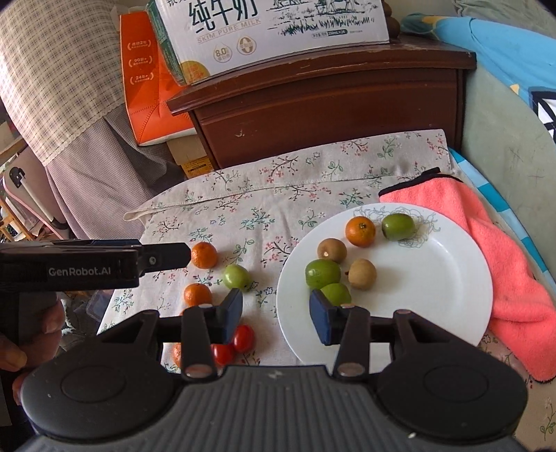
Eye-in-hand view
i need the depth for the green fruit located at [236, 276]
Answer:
10 in
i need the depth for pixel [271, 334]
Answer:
9 in
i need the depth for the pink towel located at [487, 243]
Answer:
7 in
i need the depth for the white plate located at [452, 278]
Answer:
8 in
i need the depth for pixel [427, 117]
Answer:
13 in
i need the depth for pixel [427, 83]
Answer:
11 in
